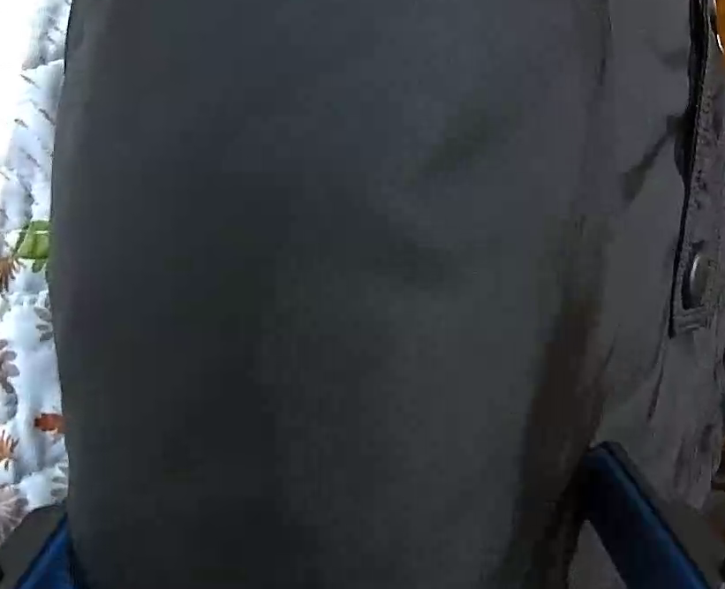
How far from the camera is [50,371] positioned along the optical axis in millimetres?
106

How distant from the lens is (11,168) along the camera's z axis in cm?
10.0

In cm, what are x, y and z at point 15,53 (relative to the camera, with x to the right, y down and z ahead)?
(-8.1, -5.6, 9.9)

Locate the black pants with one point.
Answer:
(343, 215)

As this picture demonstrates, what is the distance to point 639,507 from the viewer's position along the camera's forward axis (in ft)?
0.299

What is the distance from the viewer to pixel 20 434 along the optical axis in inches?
3.94

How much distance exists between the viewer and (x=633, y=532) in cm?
9.1

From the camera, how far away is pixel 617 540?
0.096 m

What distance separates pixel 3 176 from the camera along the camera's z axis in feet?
0.325

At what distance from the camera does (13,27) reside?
3.85 inches
